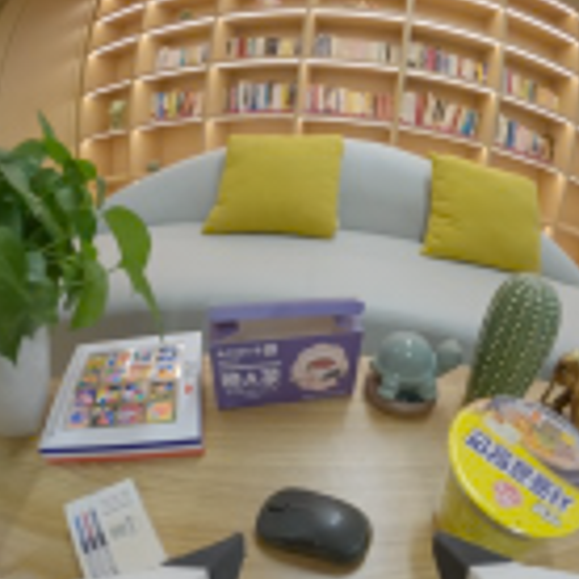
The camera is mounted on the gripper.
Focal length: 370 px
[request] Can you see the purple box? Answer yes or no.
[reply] Yes
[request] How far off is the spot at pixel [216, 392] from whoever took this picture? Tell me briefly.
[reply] The spot at pixel [216, 392] appears at a camera distance of 377 mm.
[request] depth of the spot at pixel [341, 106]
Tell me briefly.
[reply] Looking through the camera, the spot at pixel [341, 106] is about 2055 mm away.
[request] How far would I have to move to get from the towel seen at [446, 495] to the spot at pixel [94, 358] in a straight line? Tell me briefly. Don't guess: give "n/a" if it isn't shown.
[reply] n/a
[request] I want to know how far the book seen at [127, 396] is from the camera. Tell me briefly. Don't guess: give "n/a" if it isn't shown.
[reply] The book seen at [127, 396] is at a depth of 370 mm.
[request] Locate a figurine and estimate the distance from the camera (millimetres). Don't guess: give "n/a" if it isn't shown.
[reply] [409, 371], 365 mm
